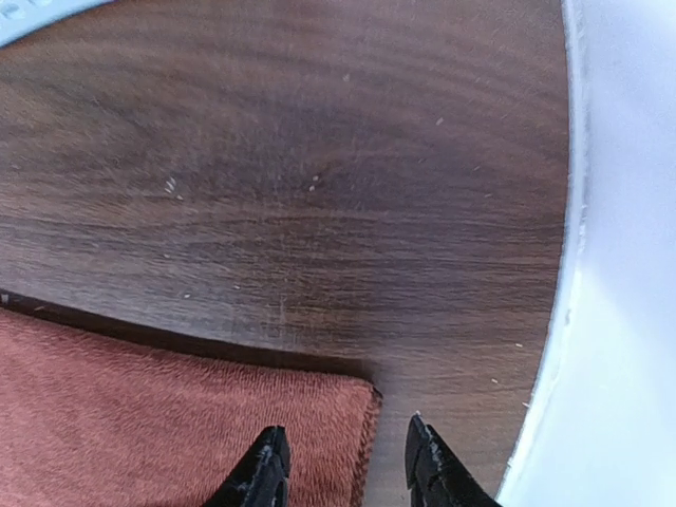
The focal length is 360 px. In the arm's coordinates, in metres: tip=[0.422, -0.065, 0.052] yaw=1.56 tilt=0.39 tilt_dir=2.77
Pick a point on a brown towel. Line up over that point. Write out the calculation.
Brown towel: at (113, 423)
Where the gripper would land: (334, 391)
Gap right in the picture ≈ -0.098 m
Gap up in the picture ≈ -0.018 m
Picture right, in the arm's axes = (cos(yaw), sin(yaw)) = (cos(1.56), sin(1.56)) = (0.011, 1.000)
Picture up, in the arm's axes = (-sin(yaw), cos(yaw)) = (-1.000, 0.011)
Move = gap right × picture right + gap up × picture up = -0.098 × (0.011, 1.000) + (-0.018) × (-1.000, 0.011) = (0.017, -0.098) m
Target = tip + move = (0.422, -0.065) + (0.017, -0.098) = (0.439, -0.163) m
Length of the move = √(0.017² + (-0.098)²) = 0.099 m
Lined up already (within 0.02 m)? 0.099 ≥ 0.02, so no
